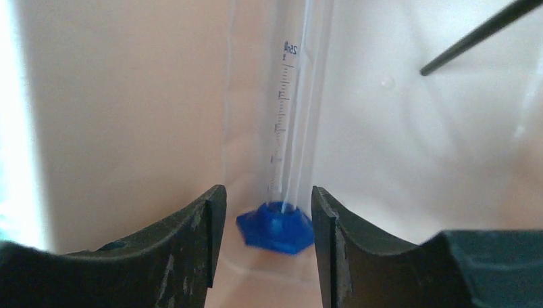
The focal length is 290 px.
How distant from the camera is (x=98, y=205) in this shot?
3.75 inches

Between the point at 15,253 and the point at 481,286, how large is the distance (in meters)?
0.05

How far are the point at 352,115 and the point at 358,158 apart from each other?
29mm

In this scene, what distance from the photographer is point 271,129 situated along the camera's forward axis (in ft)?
0.65

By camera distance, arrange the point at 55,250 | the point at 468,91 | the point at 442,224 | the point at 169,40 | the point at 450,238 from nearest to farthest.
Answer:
the point at 450,238 → the point at 55,250 → the point at 169,40 → the point at 468,91 → the point at 442,224

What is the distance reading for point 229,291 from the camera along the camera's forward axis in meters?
0.17

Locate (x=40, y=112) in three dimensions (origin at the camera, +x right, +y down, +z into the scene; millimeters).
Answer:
(-58, -10, 74)

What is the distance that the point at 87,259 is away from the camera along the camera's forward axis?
4.4 centimetres

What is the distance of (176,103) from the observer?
0.12m

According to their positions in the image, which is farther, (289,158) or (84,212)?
(289,158)

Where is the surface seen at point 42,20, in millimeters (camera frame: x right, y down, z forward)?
(-54, -31, 70)

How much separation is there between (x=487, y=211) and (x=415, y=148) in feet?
0.20

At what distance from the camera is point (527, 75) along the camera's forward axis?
158 mm

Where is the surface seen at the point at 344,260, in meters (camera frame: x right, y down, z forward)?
(0.019, 0.027, 0.074)

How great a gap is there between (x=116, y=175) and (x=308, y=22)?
139 mm

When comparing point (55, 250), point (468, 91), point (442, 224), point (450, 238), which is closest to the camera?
point (450, 238)

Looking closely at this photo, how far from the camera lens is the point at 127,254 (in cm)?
6.3

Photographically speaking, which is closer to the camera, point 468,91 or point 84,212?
point 84,212

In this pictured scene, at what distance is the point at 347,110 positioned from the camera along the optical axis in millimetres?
187

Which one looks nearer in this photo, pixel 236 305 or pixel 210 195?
pixel 210 195

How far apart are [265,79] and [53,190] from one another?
0.13 meters

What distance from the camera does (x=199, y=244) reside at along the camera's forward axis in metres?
0.10

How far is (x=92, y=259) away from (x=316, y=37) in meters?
0.17
